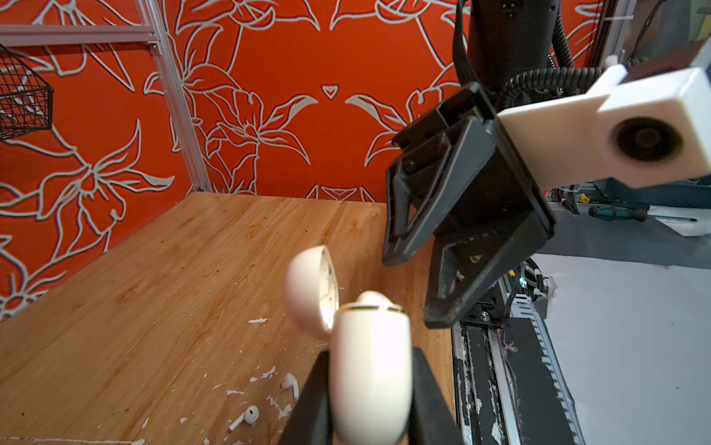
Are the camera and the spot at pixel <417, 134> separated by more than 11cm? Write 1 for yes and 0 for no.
1
